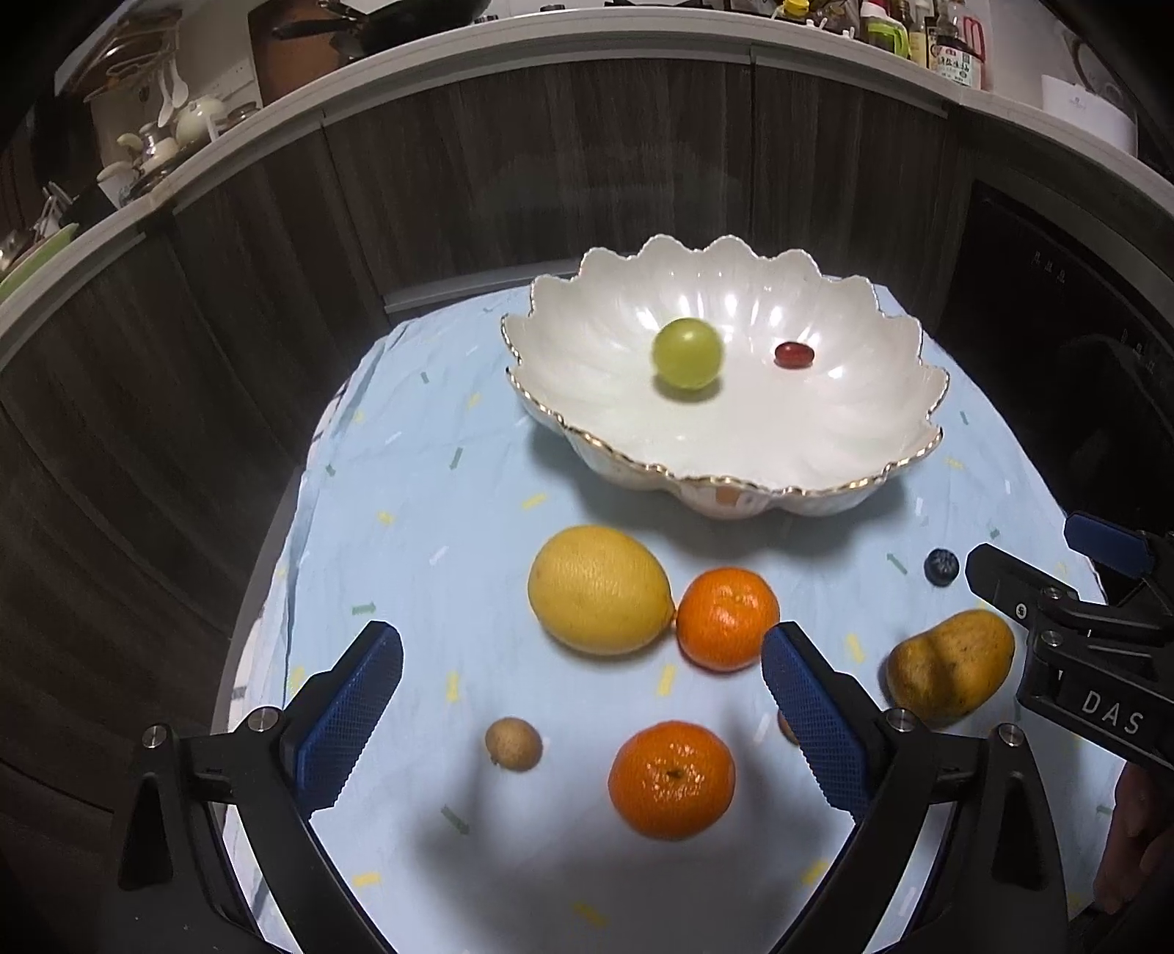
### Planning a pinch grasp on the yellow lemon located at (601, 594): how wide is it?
approx. 5.9 centimeters

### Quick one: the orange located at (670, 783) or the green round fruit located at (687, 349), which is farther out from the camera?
the green round fruit

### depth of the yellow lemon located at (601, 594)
approx. 16.9 centimeters

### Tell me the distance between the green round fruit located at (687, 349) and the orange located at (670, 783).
approx. 23.4 centimeters

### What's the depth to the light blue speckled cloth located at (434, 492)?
approx. 26.8 centimeters

